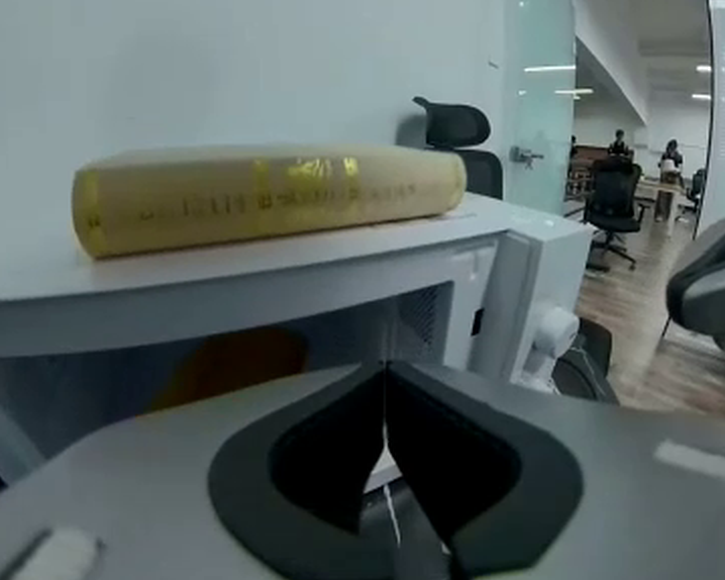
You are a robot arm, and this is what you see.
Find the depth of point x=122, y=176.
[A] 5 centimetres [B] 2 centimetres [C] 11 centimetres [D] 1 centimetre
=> [C]
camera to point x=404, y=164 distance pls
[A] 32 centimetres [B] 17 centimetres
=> [B]
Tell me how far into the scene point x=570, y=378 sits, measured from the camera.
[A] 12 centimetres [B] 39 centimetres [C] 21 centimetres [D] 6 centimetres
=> [B]
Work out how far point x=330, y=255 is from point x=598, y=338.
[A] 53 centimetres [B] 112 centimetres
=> [B]
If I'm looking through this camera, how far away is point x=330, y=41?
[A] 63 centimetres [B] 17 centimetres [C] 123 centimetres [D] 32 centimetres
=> [A]
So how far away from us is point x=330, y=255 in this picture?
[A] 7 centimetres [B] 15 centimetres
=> [B]
